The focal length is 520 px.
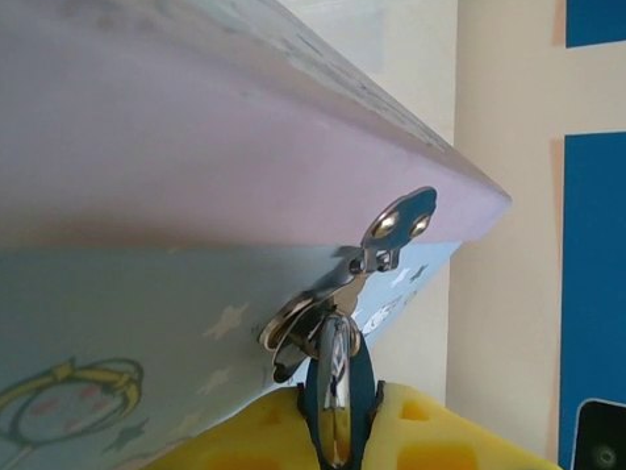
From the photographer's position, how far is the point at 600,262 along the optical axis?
587 millimetres

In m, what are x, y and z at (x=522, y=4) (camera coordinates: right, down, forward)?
(0.273, -0.300, 0.652)

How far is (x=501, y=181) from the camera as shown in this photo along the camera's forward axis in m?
0.65

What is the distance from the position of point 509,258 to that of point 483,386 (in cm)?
16.3

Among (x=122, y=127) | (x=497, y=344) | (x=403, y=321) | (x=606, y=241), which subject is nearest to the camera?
(x=122, y=127)

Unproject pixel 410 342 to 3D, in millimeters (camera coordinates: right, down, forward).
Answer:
(96, 105, 503)

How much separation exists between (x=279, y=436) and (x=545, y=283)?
2.006ft

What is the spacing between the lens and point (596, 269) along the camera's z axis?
588mm

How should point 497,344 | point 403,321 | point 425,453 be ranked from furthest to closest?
point 497,344
point 403,321
point 425,453

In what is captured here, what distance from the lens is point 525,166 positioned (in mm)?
635

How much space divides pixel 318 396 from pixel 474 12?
2.365 feet

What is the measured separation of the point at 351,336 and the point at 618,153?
0.63 meters

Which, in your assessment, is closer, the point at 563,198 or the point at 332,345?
the point at 332,345

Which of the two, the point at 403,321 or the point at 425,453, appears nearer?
the point at 425,453

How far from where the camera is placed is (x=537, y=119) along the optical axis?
63.3cm

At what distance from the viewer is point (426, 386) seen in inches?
21.70

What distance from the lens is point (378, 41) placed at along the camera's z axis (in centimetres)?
42.3

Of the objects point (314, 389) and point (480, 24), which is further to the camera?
point (480, 24)

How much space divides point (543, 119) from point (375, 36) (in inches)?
12.54

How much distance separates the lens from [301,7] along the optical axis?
0.32 m

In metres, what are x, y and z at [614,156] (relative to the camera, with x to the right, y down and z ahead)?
(0.355, -0.093, 0.588)

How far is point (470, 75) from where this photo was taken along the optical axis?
2.222 ft

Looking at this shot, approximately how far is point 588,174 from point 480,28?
0.24 metres
